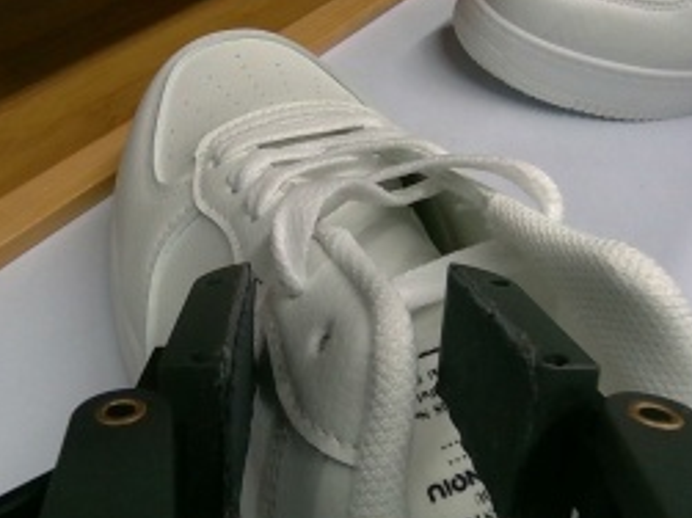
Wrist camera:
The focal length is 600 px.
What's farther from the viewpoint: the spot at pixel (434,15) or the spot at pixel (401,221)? spot at pixel (434,15)
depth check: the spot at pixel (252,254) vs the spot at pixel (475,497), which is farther spot at pixel (252,254)
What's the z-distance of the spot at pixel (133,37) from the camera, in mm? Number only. 297
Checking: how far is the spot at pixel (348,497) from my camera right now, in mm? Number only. 84
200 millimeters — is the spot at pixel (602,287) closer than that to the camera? yep
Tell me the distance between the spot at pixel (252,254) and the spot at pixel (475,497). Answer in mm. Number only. 62
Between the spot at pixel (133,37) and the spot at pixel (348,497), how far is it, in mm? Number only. 279
